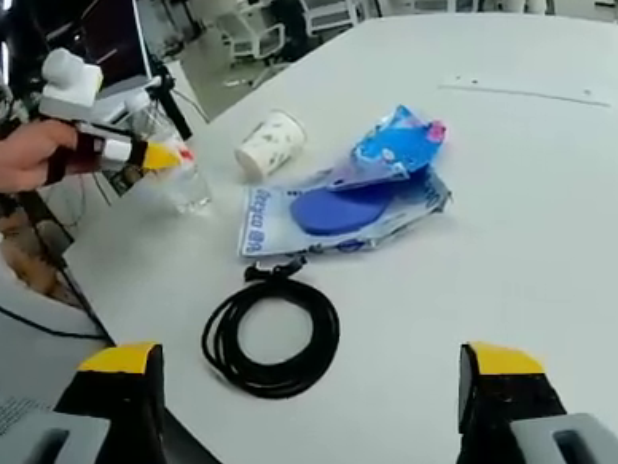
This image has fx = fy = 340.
Query: Tell me if the paper cup at pixel column 277, row 139 would slide into a 0.1 m opening without touching the sides.
Result: yes
Query: Roughly how long would you say the paper cup at pixel column 277, row 139 is (metres)?
Result: I'd put the paper cup at pixel column 277, row 139 at 0.093 m.
Query: How much distance lies between the paper cup at pixel column 277, row 139 and the bottle at pixel column 182, row 182, point to point (metres)?
Result: 0.132 m or so.
